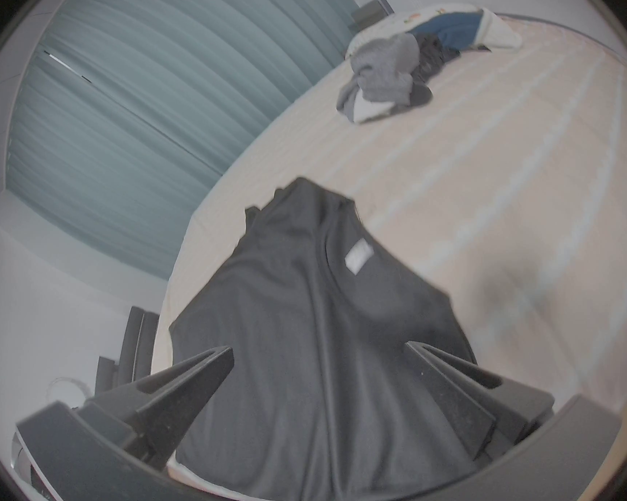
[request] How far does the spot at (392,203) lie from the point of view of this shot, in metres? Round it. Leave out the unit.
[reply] 0.20
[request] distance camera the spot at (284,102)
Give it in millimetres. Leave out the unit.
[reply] 1147
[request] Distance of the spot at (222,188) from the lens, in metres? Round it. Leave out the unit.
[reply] 0.91
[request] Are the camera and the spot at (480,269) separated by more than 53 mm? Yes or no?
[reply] Yes.
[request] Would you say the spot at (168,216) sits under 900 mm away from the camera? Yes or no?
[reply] No.
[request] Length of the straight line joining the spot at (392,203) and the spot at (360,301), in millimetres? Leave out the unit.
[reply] 117
